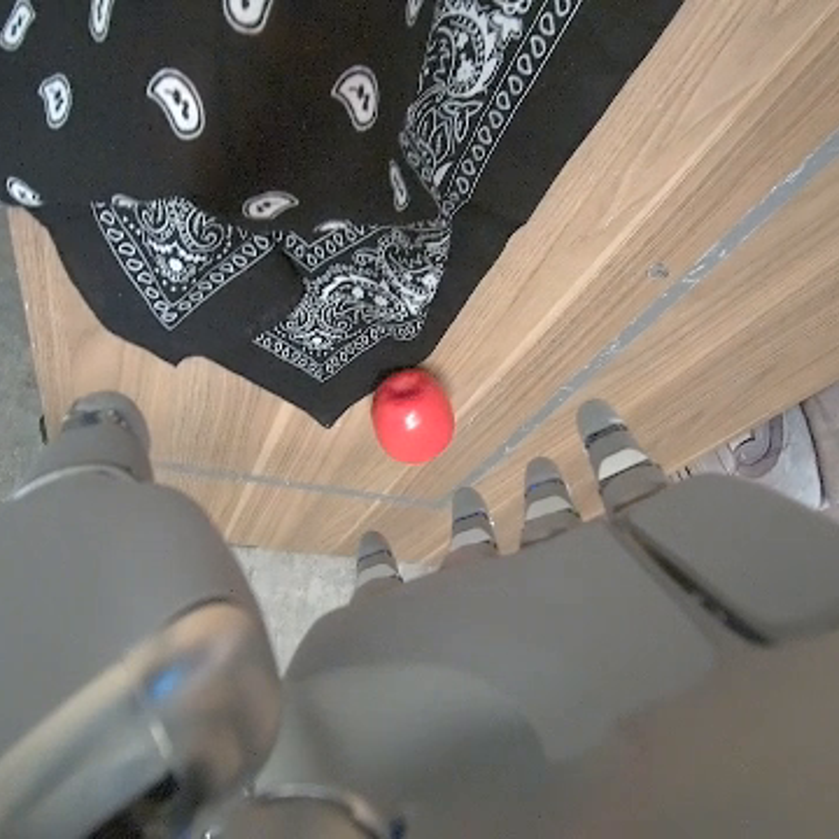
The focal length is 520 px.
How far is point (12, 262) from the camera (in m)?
0.90
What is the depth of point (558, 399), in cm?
53.7
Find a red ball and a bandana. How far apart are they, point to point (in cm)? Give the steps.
Red ball: pixel (413, 413), depth ≈ 45.1 cm
Bandana: pixel (280, 161), depth ≈ 19.4 cm
Gap across the image ≈ 10.1 cm
Depth gap = 45.1 − 19.4 = 25.7 cm
Total distance = √(gap across the image² + depth gap²) = √(10.1² + 25.7²) = 27.6 cm
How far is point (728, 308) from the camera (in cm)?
43.9
